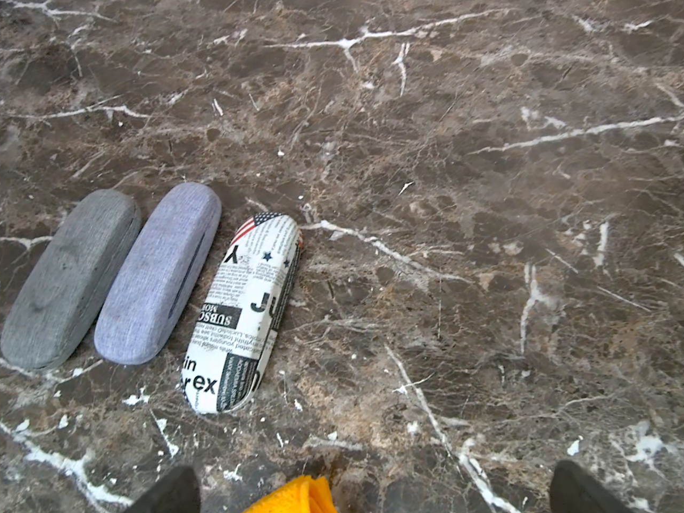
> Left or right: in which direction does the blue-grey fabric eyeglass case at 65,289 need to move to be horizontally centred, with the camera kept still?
right
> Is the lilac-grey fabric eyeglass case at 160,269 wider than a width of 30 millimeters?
yes
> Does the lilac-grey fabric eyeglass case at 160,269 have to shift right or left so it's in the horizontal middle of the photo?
right
